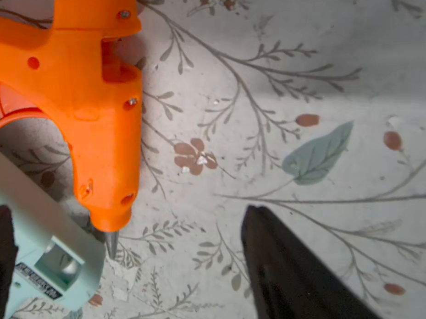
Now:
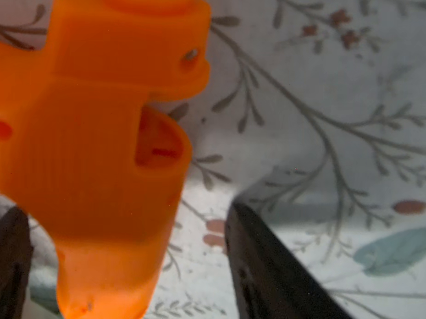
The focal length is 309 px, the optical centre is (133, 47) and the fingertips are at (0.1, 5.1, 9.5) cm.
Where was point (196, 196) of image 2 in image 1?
[163, 125]
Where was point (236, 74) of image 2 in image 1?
[169, 33]
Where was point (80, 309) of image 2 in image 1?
[85, 191]
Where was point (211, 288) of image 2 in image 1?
[189, 206]
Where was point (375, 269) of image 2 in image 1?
[302, 178]
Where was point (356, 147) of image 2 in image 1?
[256, 76]
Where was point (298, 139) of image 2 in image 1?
[217, 74]
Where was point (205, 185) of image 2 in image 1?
[167, 116]
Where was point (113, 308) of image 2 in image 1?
[105, 188]
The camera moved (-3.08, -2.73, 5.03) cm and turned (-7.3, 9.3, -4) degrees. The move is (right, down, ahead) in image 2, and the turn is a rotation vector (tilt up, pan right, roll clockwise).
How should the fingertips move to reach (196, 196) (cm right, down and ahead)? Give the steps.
In image 1: (163, 125)
Lens distortion: small
Corrected for the turn = (163, 125) rotated by (7.3, -9.3, 4) degrees = (109, 84)
Shift in y = 84 - 196 = -112 px
Pixels from centre = 84 - 47 = 37 px
Depth = (focal length × move down - pixels from centre × move ahead) / shift = (309 × (-2.73) - 37 × 5.03) / (-112) = (-843.57 - 186.11) / (-112) = -1029.68 / (-112) = 9.2 cm
Right of the camera ≈ 1.9 cm
Down from the camera ≈ 4.2 cm
Offset = (right, down, depth) - fingertips = (1.9, 4.2, 9.2) - (0.1, 5.1, 9.5) = (1.8, -0.9, -0.3) cm
Would the fingertips close on that exact spot? yes
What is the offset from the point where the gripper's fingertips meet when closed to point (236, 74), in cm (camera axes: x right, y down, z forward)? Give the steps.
In image 1: (169, 33)
Lens distortion: small
Corrected for the turn = (169, 33) rotated by (7.3, -9.3, 4) degrees = (121, -6)
Shift in x = 121 - 236 = -115 px
Pixels from centre = 121 - 133 = -12 px
Depth = (focal length × move right - pixels from centre × move ahead) / shift = (309 × (-3.08) - (-12) × 5.03) / (-115) = (-951.72 - (-60.36)) / (-115) = -891.36 / (-115) = 7.8 cm
Right of the camera = (x - centre x) × depth / focal length = (236 - 133) × 7.8 / 309 = 2.6 cm
Down from the camera = (y - centre y) × depth / focal length = (74 - 47) × 7.8 / 309 = 0.7 cm
Offset = (right, down, depth) - fingertips = (2.6, 0.7, 7.8) - (0.1, 5.1, 9.5) = (2.5, -4.4, -1.7) cm
Would the fingertips close on that exact spot? no
